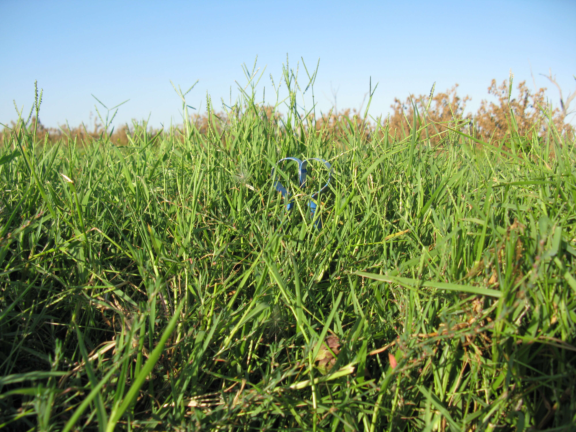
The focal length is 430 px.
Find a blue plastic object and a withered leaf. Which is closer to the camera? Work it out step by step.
Blue plastic object: at (303, 184), depth: about 54.5 cm
Withered leaf: at (327, 354), depth: about 41.0 cm
Comparison: 41.0 < 54.5
Closer: withered leaf
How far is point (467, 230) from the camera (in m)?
0.421
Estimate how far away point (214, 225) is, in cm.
52.5
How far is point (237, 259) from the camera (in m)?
0.493
